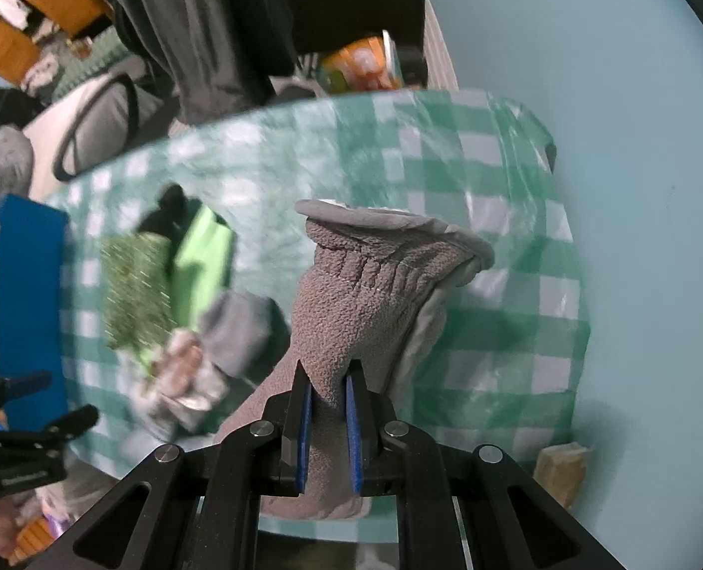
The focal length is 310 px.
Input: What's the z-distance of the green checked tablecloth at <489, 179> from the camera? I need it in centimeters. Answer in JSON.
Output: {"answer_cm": 21.6}
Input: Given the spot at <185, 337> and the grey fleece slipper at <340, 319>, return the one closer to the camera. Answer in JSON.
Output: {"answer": "grey fleece slipper at <340, 319>"}
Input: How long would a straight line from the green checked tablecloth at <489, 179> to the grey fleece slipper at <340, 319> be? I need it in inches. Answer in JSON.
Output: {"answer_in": 7.0}
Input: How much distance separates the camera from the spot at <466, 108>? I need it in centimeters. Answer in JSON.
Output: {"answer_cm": 22.5}
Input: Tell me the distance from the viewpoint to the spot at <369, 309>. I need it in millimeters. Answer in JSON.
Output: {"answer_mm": 122}
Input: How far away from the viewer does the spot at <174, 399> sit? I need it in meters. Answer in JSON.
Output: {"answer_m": 0.197}
